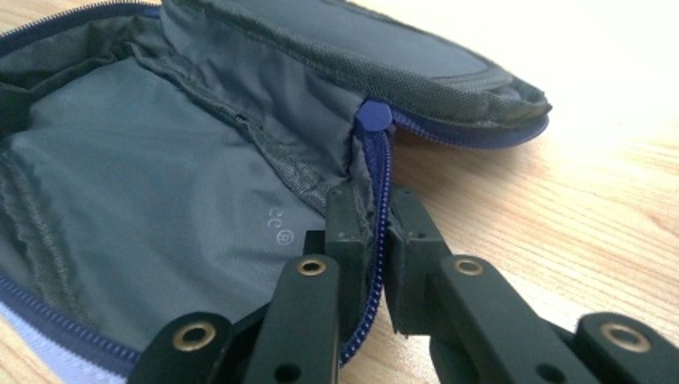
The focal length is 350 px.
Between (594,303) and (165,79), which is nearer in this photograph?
(594,303)

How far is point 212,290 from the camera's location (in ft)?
0.347

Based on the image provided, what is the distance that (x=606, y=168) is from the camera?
0.156m

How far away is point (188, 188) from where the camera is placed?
0.143 meters

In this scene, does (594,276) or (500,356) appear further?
(594,276)

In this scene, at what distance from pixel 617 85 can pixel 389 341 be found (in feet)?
0.584

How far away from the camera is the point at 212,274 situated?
0.363 ft

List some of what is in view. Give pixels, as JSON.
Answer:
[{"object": "blue zipper", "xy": [377, 199]}]

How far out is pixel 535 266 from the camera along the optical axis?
137mm

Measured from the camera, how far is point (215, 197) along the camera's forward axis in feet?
0.455

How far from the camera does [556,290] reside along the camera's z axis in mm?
131

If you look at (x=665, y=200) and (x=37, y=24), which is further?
(x=37, y=24)

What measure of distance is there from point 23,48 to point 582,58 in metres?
0.298

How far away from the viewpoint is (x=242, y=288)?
4.15 inches

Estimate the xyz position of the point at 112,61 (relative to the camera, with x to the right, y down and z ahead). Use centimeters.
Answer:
(-13.2, -7.6, 20.2)

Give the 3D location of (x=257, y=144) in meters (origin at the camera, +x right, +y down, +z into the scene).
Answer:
(-0.037, -0.021, 0.157)

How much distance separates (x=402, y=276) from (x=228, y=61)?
0.142m

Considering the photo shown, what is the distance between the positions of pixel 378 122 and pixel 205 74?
0.404ft
